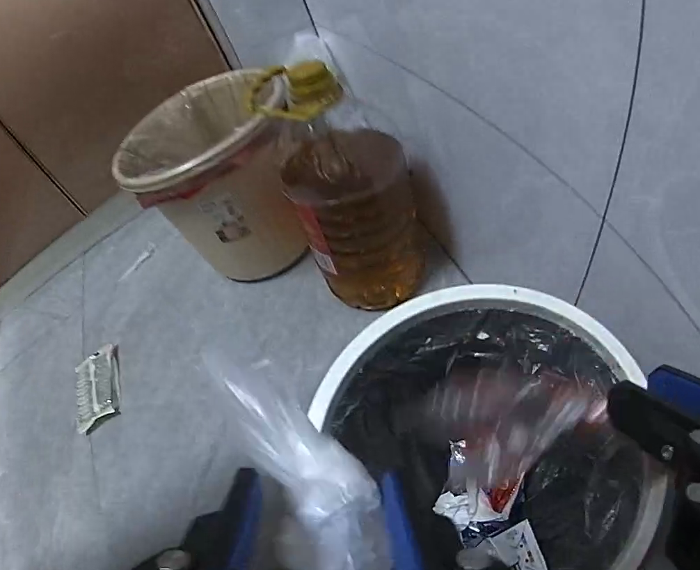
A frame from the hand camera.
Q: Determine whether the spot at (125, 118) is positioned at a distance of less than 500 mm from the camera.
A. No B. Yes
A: A.
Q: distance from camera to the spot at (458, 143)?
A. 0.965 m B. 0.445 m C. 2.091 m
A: B.
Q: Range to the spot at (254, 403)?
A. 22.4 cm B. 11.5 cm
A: B.
